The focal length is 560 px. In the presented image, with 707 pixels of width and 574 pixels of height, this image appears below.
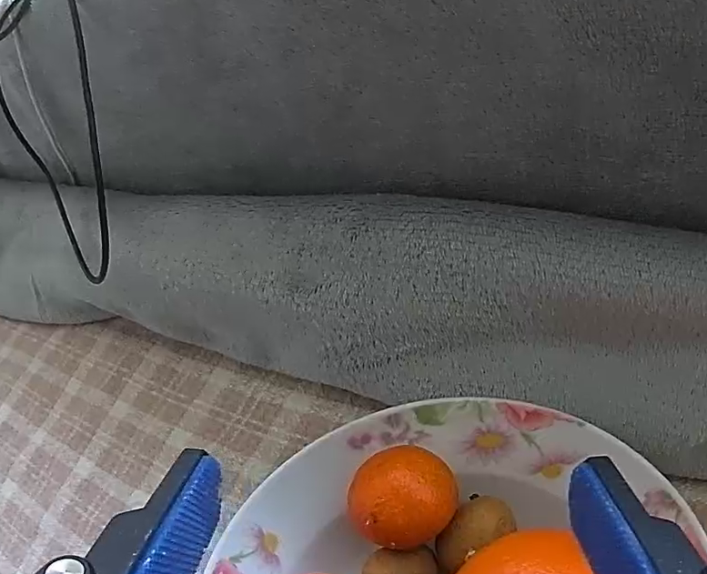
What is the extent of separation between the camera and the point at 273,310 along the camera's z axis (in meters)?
0.234

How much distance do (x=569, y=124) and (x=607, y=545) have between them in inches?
5.02

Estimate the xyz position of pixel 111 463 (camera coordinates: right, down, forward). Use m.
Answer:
(-0.128, 0.090, 0.264)

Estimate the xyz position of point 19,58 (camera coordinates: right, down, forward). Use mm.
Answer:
(-184, -126, 250)

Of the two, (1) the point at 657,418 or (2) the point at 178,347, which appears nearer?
(1) the point at 657,418

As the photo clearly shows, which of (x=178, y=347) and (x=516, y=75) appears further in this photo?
(x=178, y=347)

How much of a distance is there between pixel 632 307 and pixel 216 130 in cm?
18.3

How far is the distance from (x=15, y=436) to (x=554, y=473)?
0.307 m

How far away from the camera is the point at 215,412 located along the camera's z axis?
0.878 ft

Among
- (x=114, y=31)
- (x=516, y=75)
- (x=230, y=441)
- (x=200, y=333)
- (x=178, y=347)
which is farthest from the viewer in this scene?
(x=178, y=347)

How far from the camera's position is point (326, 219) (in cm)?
22.3

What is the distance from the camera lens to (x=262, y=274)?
0.758 feet

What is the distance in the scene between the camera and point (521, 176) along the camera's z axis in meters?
0.187

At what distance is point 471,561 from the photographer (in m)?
0.142

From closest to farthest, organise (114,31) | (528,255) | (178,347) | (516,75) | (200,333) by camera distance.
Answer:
1. (516,75)
2. (528,255)
3. (114,31)
4. (200,333)
5. (178,347)

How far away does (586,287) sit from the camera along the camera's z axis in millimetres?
177

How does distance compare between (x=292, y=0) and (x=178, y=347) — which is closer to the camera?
(x=292, y=0)

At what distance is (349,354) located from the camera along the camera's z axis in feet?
0.740

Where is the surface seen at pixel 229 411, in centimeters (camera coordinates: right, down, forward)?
(-6.1, 6.0, 26.5)

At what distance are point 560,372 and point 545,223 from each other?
5.6 cm

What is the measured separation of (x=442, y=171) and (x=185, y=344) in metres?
0.179

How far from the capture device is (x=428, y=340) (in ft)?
0.695

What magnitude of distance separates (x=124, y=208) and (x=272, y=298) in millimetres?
115
